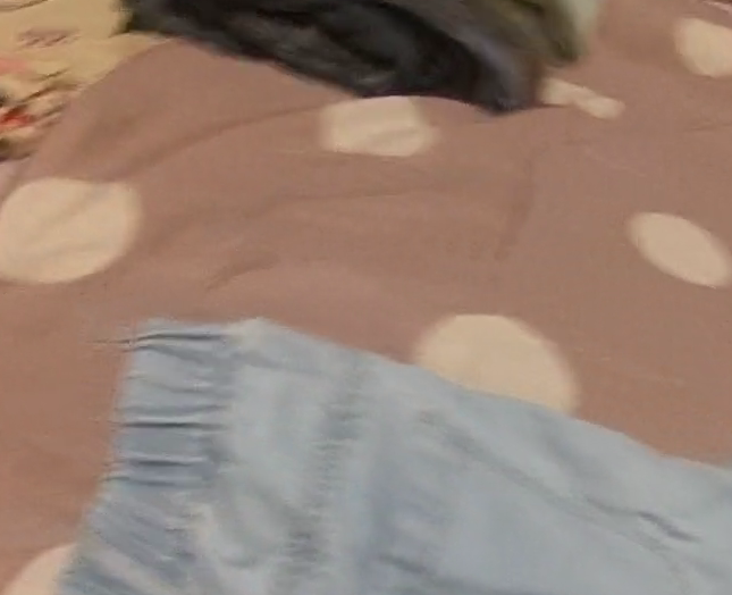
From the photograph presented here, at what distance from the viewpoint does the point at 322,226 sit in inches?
12.77

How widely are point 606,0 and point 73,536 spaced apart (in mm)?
598

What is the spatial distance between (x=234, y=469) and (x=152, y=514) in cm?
2.6

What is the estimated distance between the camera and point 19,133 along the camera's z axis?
315 mm

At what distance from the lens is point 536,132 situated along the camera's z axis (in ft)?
1.45

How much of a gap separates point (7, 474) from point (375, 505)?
12.4 centimetres

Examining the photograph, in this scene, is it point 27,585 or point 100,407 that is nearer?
point 27,585

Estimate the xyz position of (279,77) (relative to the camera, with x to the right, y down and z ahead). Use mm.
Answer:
(-58, -135, 416)

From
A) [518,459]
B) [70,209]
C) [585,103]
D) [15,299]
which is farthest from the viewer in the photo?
[585,103]

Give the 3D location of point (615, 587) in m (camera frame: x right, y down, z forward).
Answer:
(0.075, 0.088, 0.189)

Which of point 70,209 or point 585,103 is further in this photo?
point 585,103

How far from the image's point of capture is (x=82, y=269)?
0.28 meters

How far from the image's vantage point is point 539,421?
233mm

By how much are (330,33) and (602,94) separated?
9.28 inches

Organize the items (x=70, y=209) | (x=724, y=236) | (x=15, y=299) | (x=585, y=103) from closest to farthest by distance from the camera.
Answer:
(x=15, y=299)
(x=70, y=209)
(x=724, y=236)
(x=585, y=103)

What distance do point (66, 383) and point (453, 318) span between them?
16.0cm

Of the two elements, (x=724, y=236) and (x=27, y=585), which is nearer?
(x=27, y=585)

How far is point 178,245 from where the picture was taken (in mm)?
296

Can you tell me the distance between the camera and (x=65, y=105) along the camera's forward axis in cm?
33.2

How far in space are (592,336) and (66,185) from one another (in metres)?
0.26

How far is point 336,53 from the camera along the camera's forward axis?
0.42 m

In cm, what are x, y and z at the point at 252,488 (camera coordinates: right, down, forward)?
(-3.1, 4.9, 17.9)

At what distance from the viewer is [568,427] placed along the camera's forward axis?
0.763 ft
